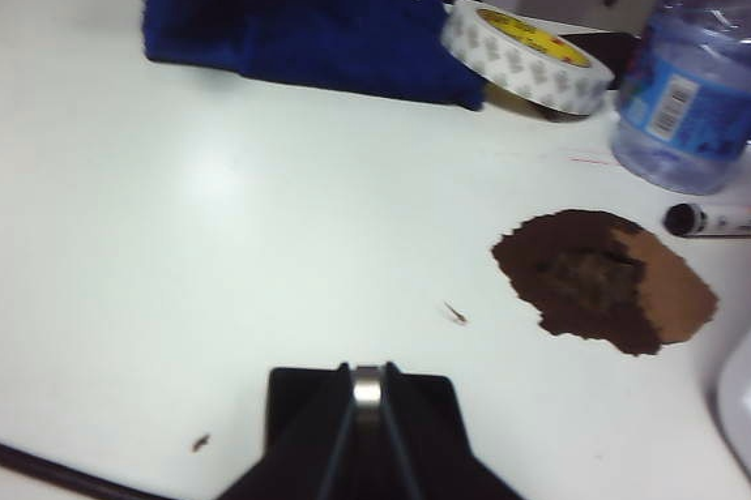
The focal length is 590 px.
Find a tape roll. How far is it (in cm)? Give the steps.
Position in the image: (527, 55)
Edges: (446, 20), (603, 99)
Size in pixels = √((603 − 446)² + (99 − 20)²) = 176 px
Actual size ≈ 11.4 cm
Distance from the camera = focal length × actual size / size in pixels = 590 × 11.4 / 176 = 38.2 cm
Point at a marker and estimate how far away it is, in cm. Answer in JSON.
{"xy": [715, 221], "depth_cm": 29.0}
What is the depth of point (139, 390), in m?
0.163
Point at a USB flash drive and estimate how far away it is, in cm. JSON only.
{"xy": [367, 385], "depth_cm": 9.1}
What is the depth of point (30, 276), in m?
0.193
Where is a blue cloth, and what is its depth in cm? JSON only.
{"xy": [302, 30], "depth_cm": 37.3}
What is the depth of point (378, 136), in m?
0.319
